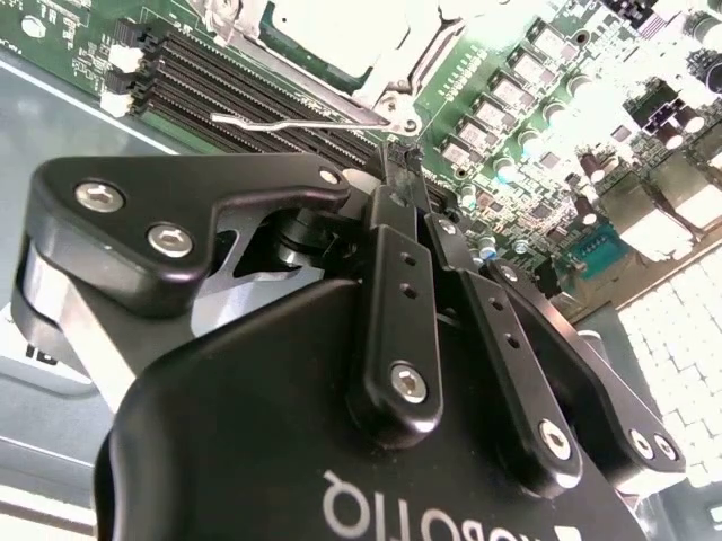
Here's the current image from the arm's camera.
Q1. Work out how far the surface at (685,479) is from the camera's viewpoint.
A: 0.146 meters
B: 0.051 meters
C: 0.247 meters
D: 0.087 meters
A1. A

Q2. What's the camera's distance to the surface at (678,506)?
A: 0.071 meters
B: 0.144 meters
A2. B

Q3. Judge whether the surface at (495,193) lies more than 0.4 meters away from the camera.
A: No
B: Yes
A3. A

Q4. For this image, determine the depth of the surface at (100,47).
A: 0.178 meters
B: 0.036 meters
C: 0.105 meters
D: 0.061 meters
A4. A

Q5. Tell me the distance between the camera and the surface at (563,177).
A: 0.396 meters
B: 0.098 meters
C: 0.197 meters
A5. C

